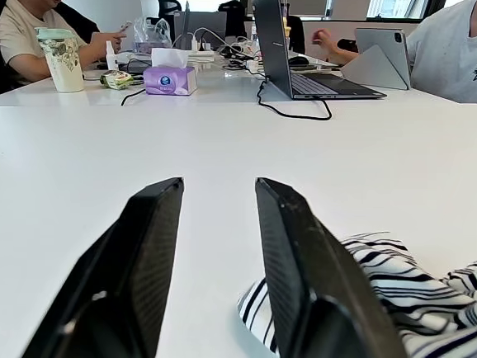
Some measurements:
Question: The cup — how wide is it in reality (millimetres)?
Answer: Around 76 mm, I'd say.

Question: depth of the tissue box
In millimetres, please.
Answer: About 655 mm.

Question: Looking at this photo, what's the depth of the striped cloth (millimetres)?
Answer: Maybe 130 mm.

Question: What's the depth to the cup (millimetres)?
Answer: That's 635 mm.

